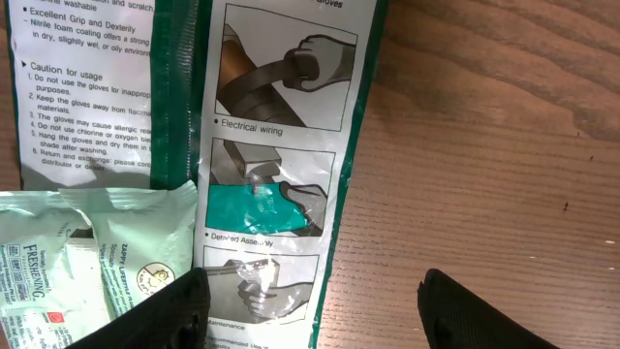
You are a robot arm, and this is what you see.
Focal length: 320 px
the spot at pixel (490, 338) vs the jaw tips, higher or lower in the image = Lower
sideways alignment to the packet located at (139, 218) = Left 6.3 cm
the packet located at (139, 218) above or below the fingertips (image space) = Above
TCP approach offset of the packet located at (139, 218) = 2.5 cm
